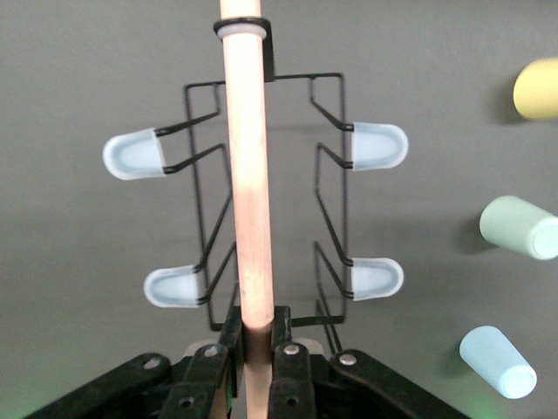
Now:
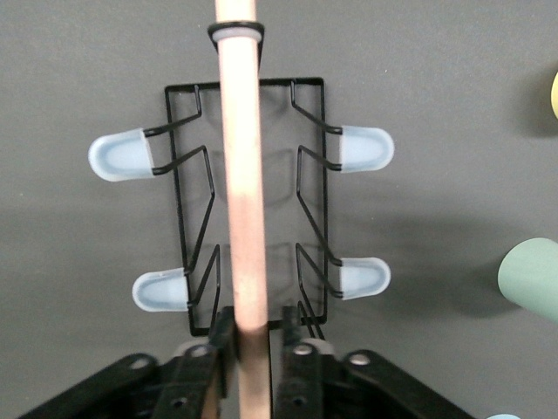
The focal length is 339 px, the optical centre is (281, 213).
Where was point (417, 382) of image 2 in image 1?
on the gripper
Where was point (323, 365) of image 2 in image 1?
on the gripper
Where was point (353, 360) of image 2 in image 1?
on the gripper
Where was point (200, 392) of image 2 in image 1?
on the gripper
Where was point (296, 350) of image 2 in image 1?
on the gripper
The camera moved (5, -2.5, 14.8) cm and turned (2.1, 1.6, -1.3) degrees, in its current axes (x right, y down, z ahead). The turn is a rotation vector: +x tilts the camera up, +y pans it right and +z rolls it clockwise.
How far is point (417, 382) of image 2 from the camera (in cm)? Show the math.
In image 1: it moves with the camera, so can't triangulate
Depth ≈ 9.9 cm
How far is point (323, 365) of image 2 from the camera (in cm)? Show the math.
In image 1: it moves with the camera, so can't triangulate
Depth ≈ 11.6 cm
